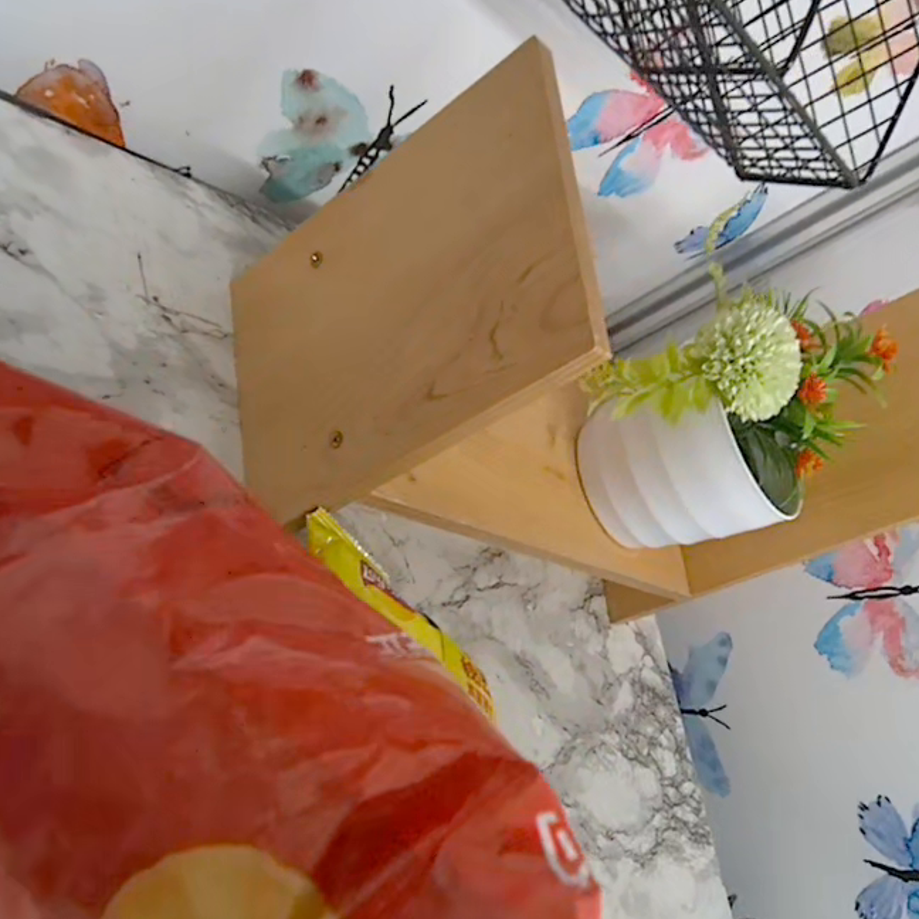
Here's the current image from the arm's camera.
What's your best estimate of how long the potted plant at column 715, row 423 is? Tell me briefly.
Answer: It's 21.1 cm long.
